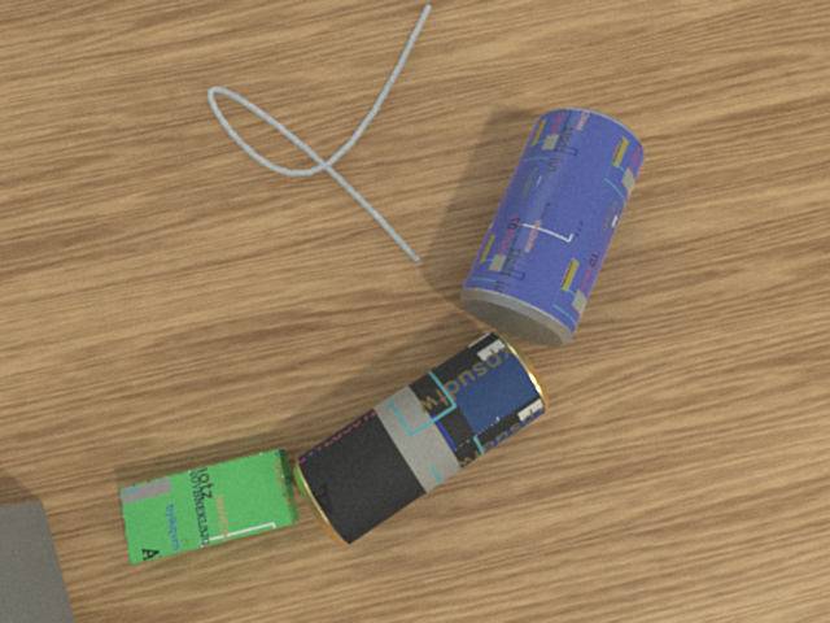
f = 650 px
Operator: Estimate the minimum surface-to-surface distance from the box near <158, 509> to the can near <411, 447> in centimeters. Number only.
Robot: 0.8
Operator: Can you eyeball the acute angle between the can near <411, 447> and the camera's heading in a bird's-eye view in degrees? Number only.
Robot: 58
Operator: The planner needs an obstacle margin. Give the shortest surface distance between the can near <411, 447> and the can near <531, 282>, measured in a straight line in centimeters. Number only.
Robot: 0.7
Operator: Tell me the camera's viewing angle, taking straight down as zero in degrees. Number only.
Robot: 12
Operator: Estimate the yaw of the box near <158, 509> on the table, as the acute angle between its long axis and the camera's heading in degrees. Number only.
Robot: 77
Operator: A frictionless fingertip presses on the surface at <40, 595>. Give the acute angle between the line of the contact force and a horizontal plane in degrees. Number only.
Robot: 0
